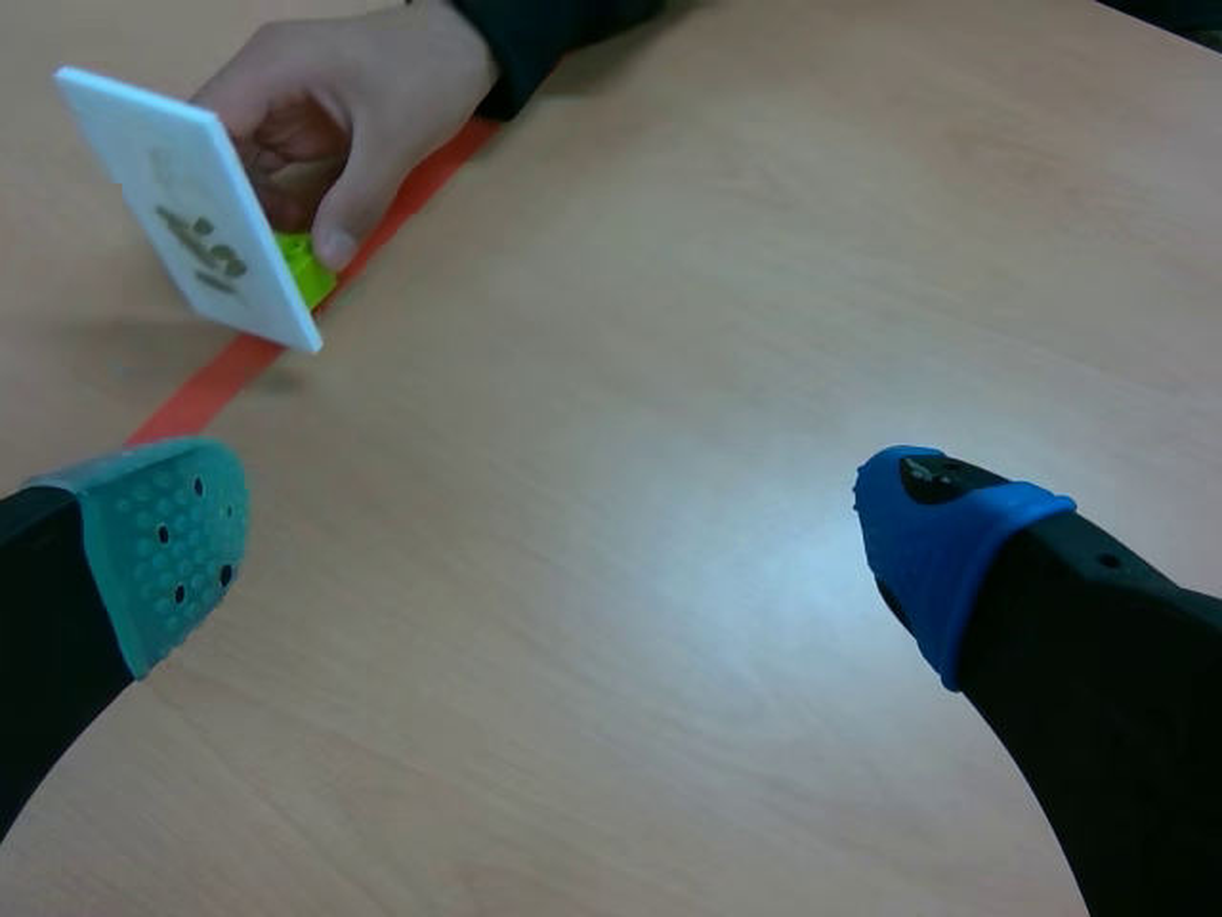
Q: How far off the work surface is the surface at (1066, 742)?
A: Its height is 20.3 cm.
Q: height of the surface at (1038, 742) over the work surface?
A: It's 19.8 cm up.
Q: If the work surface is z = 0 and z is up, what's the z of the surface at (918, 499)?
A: Its height is 19.6 cm.
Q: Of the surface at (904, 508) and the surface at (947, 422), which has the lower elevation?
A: The surface at (947, 422) is lower.
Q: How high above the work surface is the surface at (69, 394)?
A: Its height is 0.0 cm.
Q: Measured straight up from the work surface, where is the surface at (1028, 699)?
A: Its height is 19.9 cm.
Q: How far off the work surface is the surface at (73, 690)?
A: It's 18.5 cm up.
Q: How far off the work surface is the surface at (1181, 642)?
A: It's 22.2 cm up.
